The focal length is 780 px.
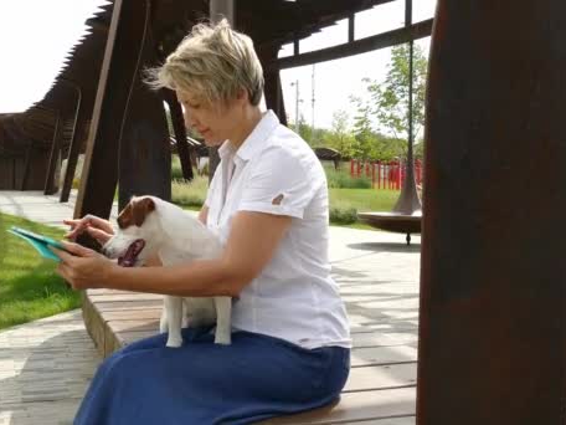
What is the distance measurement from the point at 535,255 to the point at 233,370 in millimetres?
929

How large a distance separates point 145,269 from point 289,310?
416mm

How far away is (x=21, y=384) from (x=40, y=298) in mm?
2448

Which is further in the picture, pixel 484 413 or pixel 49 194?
pixel 49 194

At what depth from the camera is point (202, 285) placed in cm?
201

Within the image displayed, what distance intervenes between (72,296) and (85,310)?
5.84 ft

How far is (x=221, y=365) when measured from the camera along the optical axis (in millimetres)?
2030

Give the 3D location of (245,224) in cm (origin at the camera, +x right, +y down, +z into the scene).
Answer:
(-10, 3, 202)

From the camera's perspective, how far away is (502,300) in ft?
4.50

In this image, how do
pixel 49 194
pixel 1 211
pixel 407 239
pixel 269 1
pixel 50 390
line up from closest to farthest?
1. pixel 50 390
2. pixel 269 1
3. pixel 407 239
4. pixel 1 211
5. pixel 49 194

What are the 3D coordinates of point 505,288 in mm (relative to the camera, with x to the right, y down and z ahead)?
(387, 133, 1374)

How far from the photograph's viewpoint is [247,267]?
6.63 feet

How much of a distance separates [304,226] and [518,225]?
861 mm

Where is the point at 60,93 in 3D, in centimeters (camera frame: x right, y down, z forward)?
(-519, -276, 1803)

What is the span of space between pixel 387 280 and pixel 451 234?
262 inches

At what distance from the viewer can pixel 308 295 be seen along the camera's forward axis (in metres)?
2.15

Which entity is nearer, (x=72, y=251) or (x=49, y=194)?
(x=72, y=251)

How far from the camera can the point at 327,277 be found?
221cm

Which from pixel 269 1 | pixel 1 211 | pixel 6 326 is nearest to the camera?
pixel 6 326

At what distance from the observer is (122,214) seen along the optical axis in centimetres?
225

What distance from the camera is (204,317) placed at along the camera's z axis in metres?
2.35

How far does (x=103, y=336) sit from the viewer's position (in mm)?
3742
